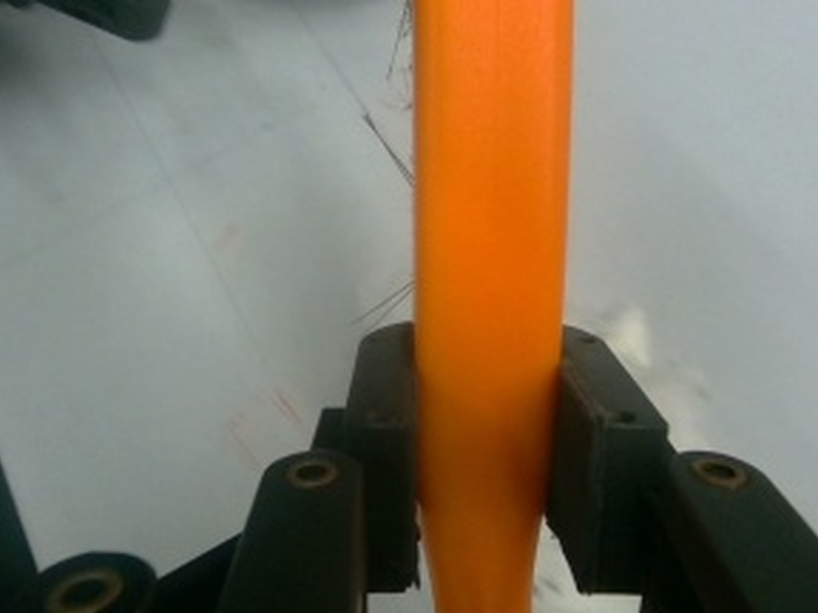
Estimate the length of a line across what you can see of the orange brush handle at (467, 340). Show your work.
Real size ≈ 2.0 cm
Endpoints: (418, 340), (558, 340)
Apparent size = 558 − 418 = 140 px
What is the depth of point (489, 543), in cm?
9.4
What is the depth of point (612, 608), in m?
0.209
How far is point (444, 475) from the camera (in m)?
0.092
